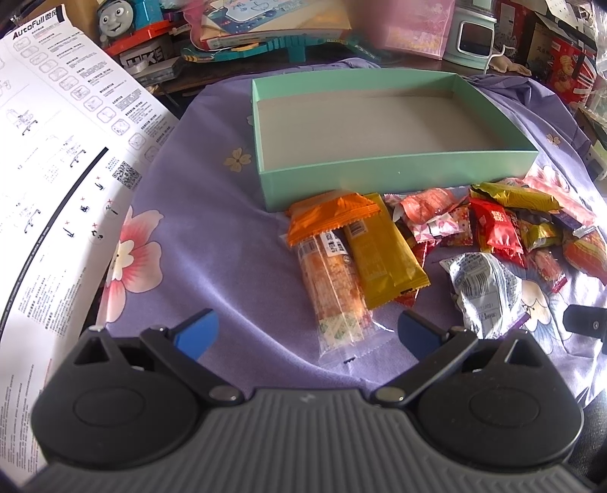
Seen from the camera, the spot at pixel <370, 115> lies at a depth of 409 millimeters.
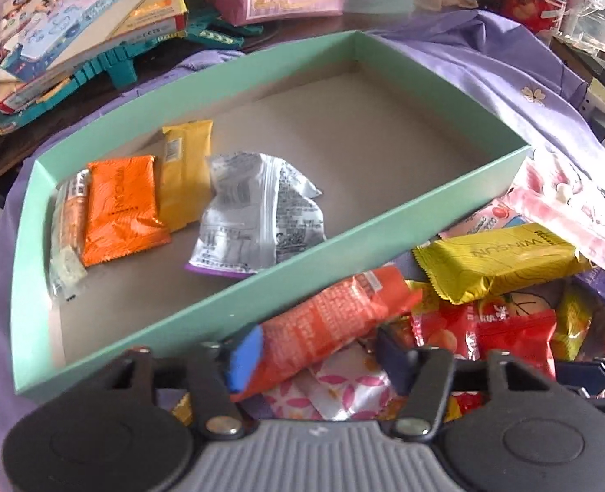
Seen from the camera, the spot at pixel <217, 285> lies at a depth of 207 millimeters.
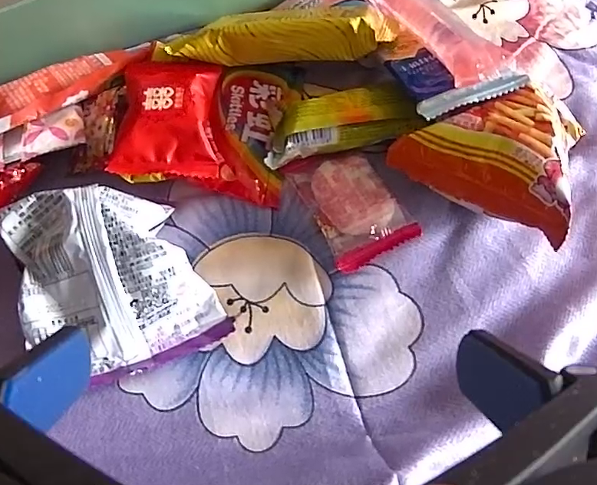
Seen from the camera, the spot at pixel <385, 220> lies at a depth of 259 millimeters.
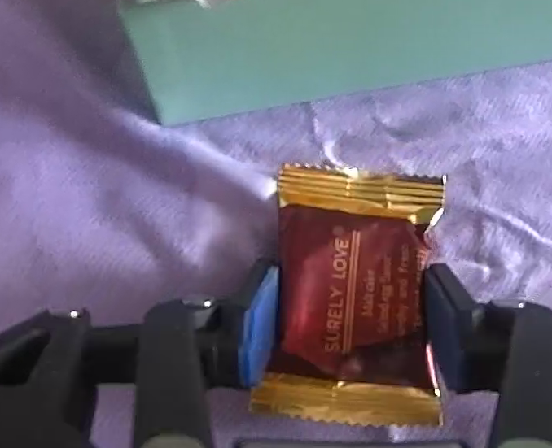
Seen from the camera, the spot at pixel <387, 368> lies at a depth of 140 millimeters.
